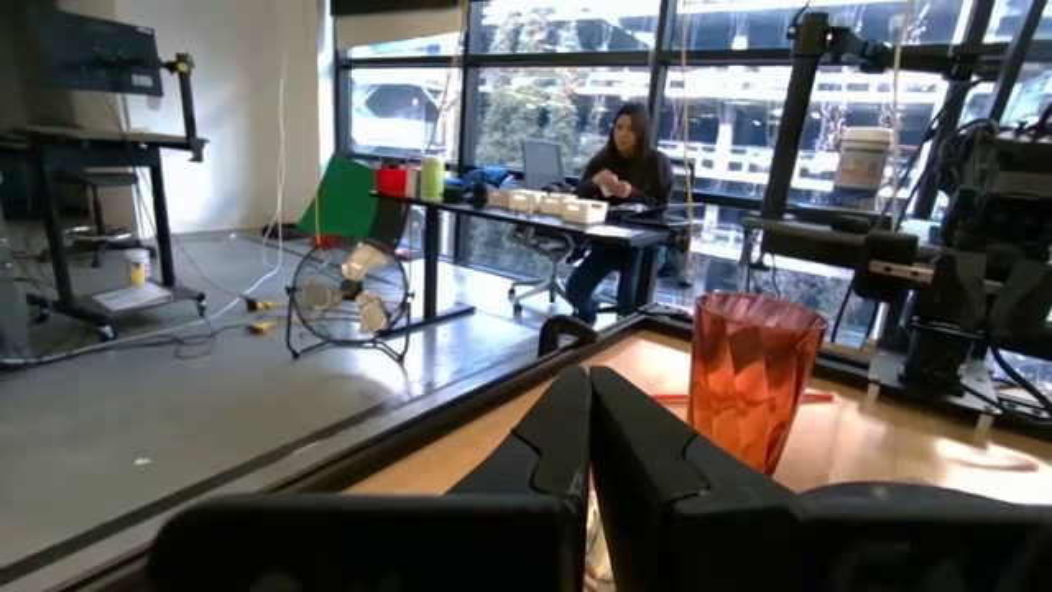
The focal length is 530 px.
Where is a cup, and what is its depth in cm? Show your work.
Location: (758, 331)
Edge pixels: (692, 356), (801, 396)
Size in pixels = sqrt((801 - 692)**2 + (396 - 356)**2) = 116 px
True size ~ 7.9 cm
Distance from the camera = focal length * true size / size in pixels = 530 * 7.9 / 116 = 36.1 cm
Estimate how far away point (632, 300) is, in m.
2.638
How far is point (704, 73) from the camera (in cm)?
331.1
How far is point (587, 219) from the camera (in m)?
2.396
